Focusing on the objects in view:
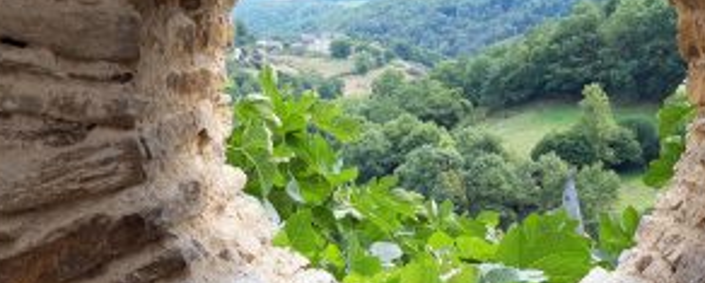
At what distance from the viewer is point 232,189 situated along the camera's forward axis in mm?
1637

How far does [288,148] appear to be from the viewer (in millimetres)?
2502

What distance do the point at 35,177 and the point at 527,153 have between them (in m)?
8.64

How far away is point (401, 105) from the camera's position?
358 inches

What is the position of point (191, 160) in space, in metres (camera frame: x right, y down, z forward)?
(-0.27, 0.03, 1.44)

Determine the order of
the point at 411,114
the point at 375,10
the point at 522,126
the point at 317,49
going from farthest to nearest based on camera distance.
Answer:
the point at 375,10 → the point at 317,49 → the point at 522,126 → the point at 411,114

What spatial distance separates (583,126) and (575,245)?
696cm

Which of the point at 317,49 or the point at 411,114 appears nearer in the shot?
the point at 411,114

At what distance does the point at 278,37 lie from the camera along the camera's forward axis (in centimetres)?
1370

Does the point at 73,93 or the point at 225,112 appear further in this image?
the point at 225,112

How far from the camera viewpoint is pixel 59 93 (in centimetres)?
118

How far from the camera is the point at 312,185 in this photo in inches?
99.0

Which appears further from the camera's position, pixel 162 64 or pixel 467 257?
pixel 467 257

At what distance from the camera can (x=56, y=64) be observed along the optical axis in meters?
1.18

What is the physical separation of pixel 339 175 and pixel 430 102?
704 centimetres

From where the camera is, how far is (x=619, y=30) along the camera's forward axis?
352 inches

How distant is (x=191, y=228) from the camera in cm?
135

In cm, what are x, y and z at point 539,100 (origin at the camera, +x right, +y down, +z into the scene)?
(261, -57, 1103)

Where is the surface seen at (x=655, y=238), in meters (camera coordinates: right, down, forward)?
(0.57, 0.18, 1.48)

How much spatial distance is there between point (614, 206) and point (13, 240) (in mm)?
5885

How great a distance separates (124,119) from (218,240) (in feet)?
0.98

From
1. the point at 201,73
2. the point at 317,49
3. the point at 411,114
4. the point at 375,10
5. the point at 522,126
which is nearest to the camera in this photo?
the point at 201,73

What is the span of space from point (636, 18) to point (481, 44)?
558 centimetres
